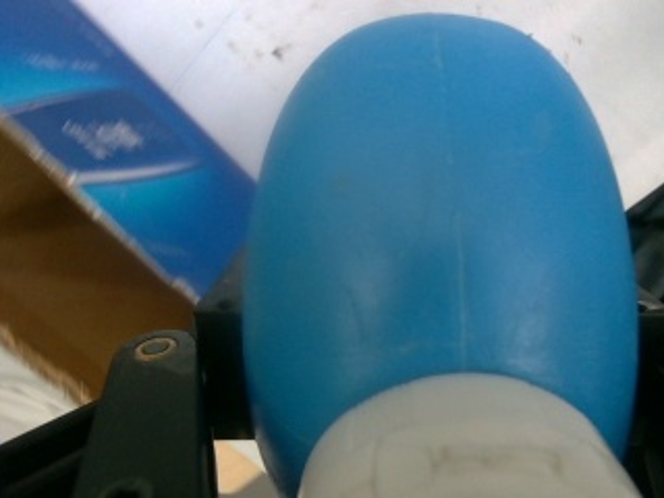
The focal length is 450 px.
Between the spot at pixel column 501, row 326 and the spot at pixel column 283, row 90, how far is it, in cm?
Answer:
Roughly 30.0 centimetres.
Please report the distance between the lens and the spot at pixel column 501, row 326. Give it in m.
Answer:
Roughly 0.060 metres.
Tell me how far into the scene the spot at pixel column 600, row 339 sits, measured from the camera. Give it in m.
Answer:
Roughly 0.063 metres.
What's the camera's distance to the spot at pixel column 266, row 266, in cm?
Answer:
Roughly 7.2 centimetres.
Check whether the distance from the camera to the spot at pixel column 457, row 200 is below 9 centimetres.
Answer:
Yes.
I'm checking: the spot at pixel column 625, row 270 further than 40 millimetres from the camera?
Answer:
Yes.
